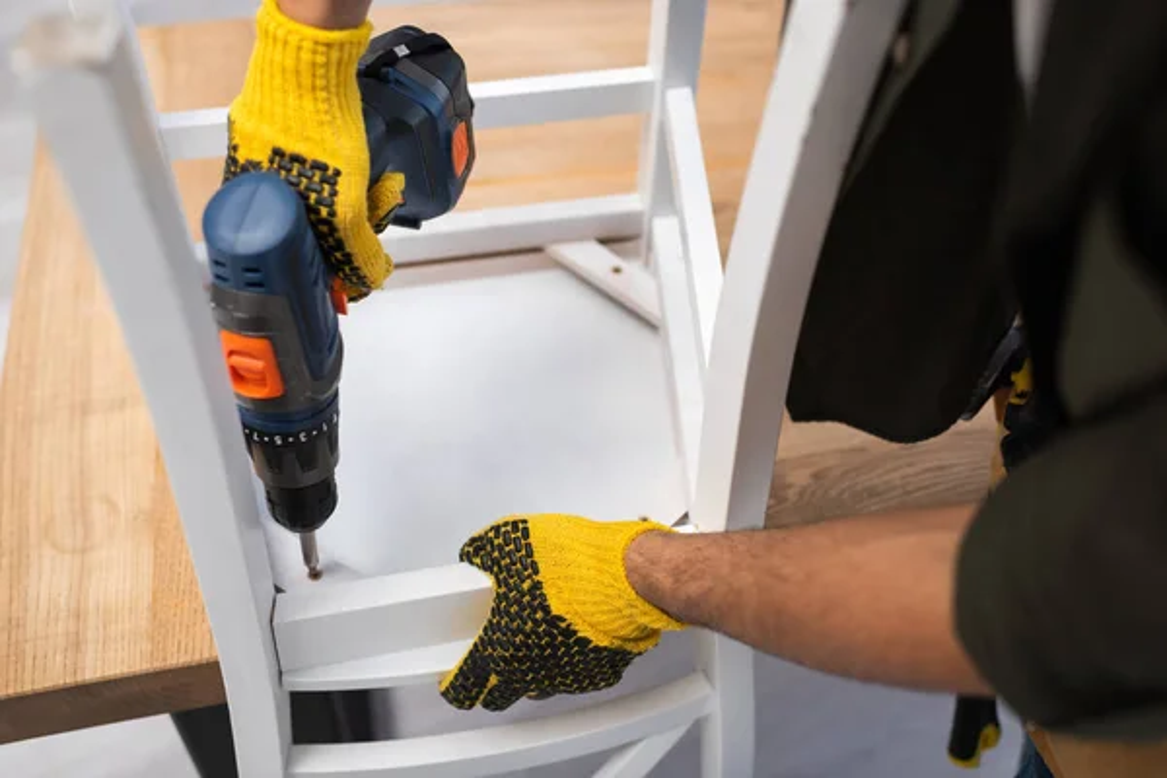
The drill battery pack at (419, 119) — depth, in centimeters? Reply in plain English.
Answer:
The range from the camera to the drill battery pack at (419, 119) is 78.4 cm.
The glove with black dots at (553, 611) — depth, in centimeters? Reply in plain English.
Answer:
The range from the camera to the glove with black dots at (553, 611) is 73.3 cm.
The cordless drill at (300, 281) — depth, in centimeters? Reply in plain English.
Answer:
The range from the camera to the cordless drill at (300, 281) is 65.8 cm.
